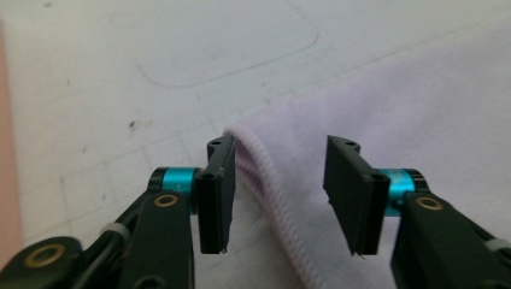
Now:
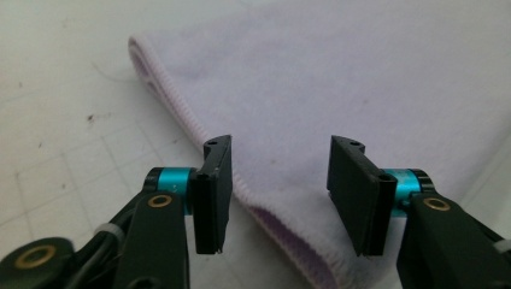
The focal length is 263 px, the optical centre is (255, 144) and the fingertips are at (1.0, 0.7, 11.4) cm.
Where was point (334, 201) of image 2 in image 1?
[393, 268]
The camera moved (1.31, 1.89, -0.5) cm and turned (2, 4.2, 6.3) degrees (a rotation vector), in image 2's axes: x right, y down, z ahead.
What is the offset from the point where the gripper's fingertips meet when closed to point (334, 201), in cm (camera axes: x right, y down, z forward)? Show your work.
Match in image 1: (393, 268)
Lens distortion: small
Corrected for the turn = (393, 268) rotated by (-2, -4.2, -6.3) degrees = (384, 260)
Parallax in y = 260 − 201 = 59 px
Pixels from centre = 260 − 144 = 116 px
Depth = (focal length × move down − pixels from centre × move ahead) / parallax = (263 × 1.89 − 116 × (-0.5)) / 59 = (497.07 − (-58)) / 59 = 555.07 / 59 = 9.4 cm
Right of the camera = (x − centre x) × depth / focal length = (334 − 255) × 9.4 / 263 = 2.8 cm
Down from the camera = (y − centre y) × depth / focal length = (201 − 144) × 9.4 / 263 = 2.0 cm
Offset = (right, down, depth) − fingertips = (2.8, 2.0, 9.4) − (1.0, 0.7, 11.4) = (1.8, 1.3, -2.0) cm
Between the fingers? yes
